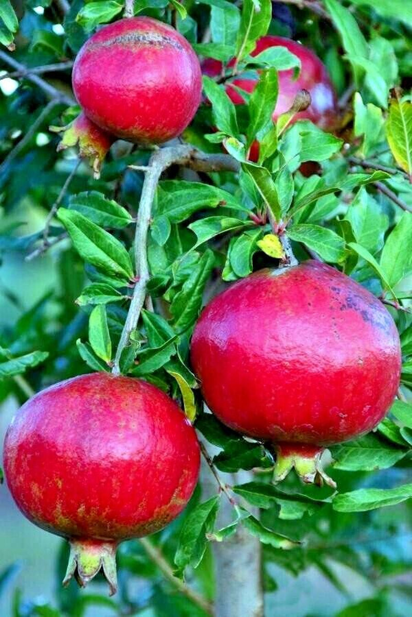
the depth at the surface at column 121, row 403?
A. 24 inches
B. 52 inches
A.
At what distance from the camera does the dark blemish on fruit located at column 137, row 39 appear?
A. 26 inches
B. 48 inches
A.
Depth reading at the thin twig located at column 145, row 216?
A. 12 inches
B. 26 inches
B.
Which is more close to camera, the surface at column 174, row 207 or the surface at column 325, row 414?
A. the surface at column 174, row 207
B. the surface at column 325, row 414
B.
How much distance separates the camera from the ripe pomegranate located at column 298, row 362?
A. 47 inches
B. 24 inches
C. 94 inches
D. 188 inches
B.
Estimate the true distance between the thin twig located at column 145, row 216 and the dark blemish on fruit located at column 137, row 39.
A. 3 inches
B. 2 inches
A.
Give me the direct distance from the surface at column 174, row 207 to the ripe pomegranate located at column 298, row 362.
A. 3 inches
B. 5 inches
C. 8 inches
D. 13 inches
B.
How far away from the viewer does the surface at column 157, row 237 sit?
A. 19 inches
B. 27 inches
B.
